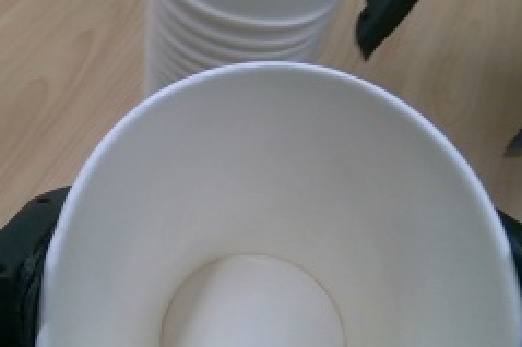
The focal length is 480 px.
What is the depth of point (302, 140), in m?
0.092
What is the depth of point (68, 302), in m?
0.077
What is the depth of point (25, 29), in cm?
28.7
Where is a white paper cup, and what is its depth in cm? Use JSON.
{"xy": [282, 324], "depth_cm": 12.5}
